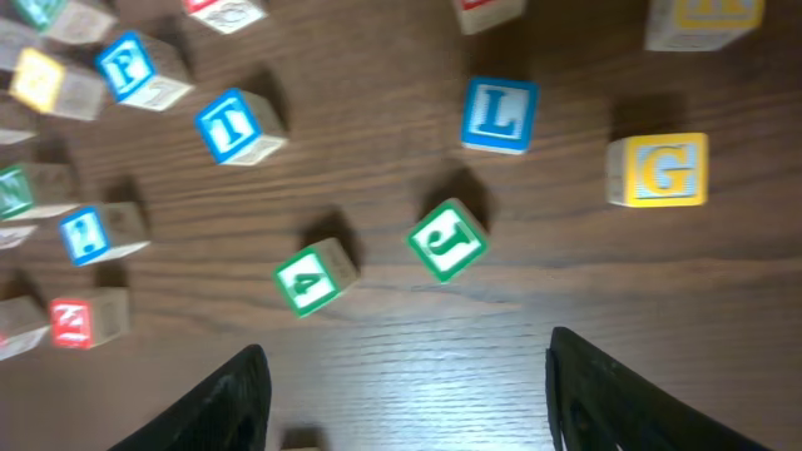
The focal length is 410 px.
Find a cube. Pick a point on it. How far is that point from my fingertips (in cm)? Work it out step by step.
Where the fingertips would meet: at (396, 373), depth ≈ 9.5 cm
Cube: at (658, 162), depth ≈ 16.9 cm
Ahead = object depth - fingertip depth = 16.9 - 9.5 = 7.4 cm
Right of the fingertips ≈ 11.0 cm
Down from the fingertips ≈ -6.1 cm
Distance = √(ahead² + right² + down²) = √(7.4² + 11.0² + (-6.1)²) = 14.6 cm
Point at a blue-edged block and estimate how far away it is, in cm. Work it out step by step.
Pixel: (238, 124)
Edges: (208, 147), (273, 108)
Span in the image = √((273 - 208)² + (147 - 108)²) = 76 px
Actual span ≈ 4.2 cm
Distance from the camera = focal length · actual span / span in the image = 410 · 4.2 / 76 = 22.7 cm
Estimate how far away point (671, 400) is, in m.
0.062
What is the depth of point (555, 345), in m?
0.089
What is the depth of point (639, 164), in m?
0.171
